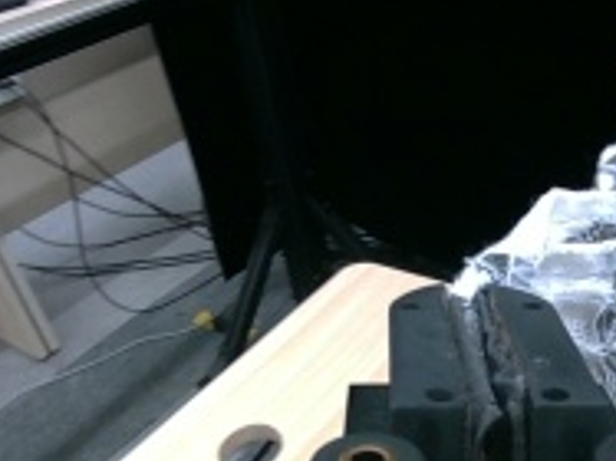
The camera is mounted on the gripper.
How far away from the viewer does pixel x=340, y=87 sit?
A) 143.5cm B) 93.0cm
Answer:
A
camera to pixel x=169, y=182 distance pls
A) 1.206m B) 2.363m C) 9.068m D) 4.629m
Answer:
B
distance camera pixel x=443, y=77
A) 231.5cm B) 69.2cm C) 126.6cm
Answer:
C
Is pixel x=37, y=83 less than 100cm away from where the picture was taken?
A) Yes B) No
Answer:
B
